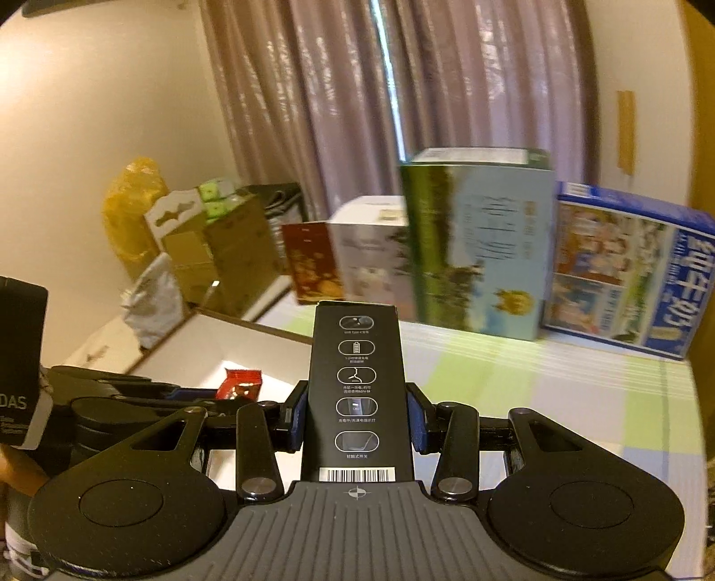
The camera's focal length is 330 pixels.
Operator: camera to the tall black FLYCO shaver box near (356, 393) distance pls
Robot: 4.9 inches
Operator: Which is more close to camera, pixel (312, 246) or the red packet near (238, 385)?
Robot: the red packet near (238, 385)
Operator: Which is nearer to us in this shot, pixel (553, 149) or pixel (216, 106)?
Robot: pixel (553, 149)
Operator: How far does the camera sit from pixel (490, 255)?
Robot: 16.9 inches
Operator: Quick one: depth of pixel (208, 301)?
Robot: 46.0 inches
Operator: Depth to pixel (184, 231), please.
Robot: 48.9 inches
